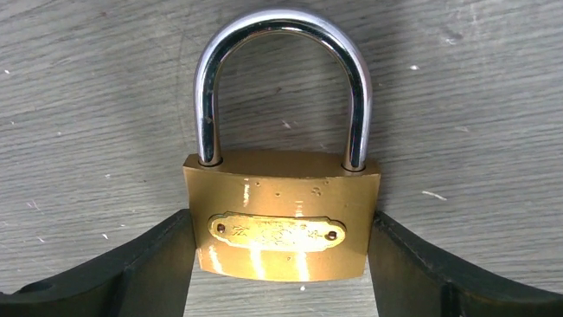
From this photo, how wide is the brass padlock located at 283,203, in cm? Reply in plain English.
Best guess: 5.4 cm.

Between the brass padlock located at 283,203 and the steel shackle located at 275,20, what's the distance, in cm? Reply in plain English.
Around 5.7 cm.

